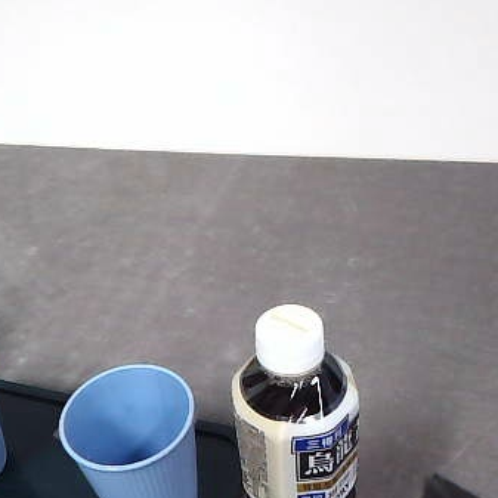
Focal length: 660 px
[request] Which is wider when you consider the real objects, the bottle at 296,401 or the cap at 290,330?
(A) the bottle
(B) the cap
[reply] A
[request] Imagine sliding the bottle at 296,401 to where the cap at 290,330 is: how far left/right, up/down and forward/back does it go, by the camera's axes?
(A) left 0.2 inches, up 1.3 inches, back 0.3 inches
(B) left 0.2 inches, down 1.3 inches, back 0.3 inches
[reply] A
